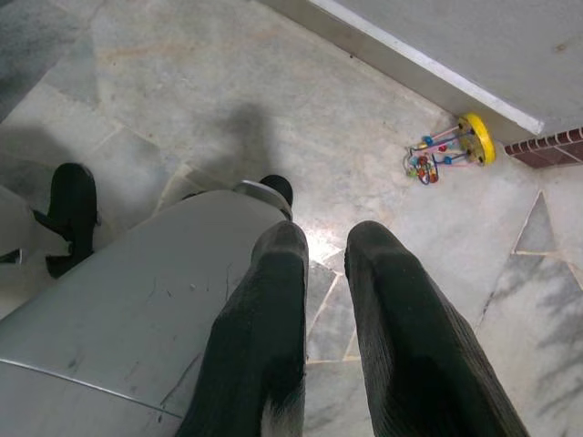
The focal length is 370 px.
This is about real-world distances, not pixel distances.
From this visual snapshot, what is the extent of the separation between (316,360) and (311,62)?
515mm

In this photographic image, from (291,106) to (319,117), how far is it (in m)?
0.05

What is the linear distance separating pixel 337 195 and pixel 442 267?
0.22 metres

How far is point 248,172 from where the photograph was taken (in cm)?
62.7

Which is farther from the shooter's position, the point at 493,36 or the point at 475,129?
the point at 475,129

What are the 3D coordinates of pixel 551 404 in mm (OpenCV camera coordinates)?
(474, 345, 662)

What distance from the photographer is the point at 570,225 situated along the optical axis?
0.64 metres

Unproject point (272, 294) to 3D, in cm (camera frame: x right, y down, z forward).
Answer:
(-0.3, 1.4, 6.5)

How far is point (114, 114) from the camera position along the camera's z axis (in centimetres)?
62.2

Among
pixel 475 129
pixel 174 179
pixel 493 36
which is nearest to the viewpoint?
pixel 493 36

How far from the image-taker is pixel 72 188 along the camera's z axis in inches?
23.66

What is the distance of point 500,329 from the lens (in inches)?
25.70

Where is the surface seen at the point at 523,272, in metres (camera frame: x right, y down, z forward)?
(0.413, 0.103, 0.645)

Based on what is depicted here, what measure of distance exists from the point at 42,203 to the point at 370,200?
0.56 metres

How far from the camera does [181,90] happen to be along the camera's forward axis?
0.62 meters

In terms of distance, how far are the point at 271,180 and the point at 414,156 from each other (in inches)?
9.70

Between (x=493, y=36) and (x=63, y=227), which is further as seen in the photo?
(x=63, y=227)

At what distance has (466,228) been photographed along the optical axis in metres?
0.64

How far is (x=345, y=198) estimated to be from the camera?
24.84 inches

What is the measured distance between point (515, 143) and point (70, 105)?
74.6cm

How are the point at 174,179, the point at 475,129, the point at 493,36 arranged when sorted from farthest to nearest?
the point at 174,179, the point at 475,129, the point at 493,36

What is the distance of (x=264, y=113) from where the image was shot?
0.62 metres
